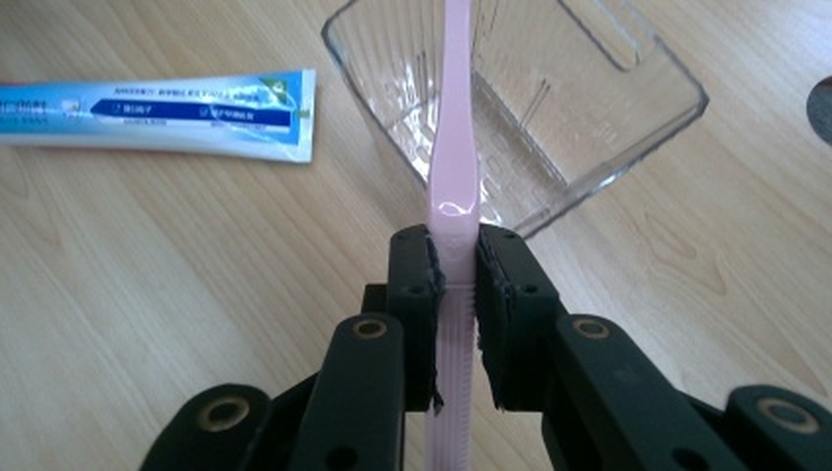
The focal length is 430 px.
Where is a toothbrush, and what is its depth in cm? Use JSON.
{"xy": [454, 417], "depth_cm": 10.2}
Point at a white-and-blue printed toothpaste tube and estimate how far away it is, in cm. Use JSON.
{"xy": [244, 114], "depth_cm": 24.9}
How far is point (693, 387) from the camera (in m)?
0.233
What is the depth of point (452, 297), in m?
0.096
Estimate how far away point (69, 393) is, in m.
0.249
